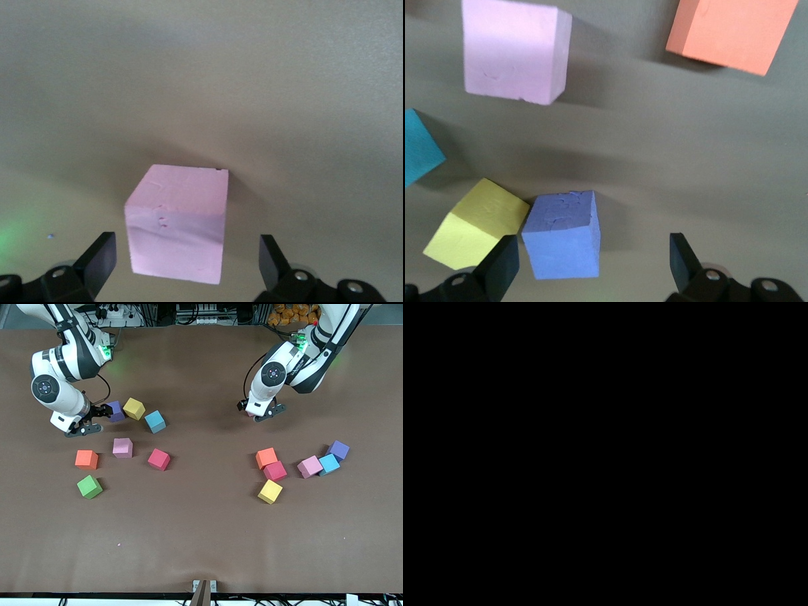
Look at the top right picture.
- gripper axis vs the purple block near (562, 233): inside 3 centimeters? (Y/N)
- N
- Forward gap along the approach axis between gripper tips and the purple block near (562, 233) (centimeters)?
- around 5.8 centimeters
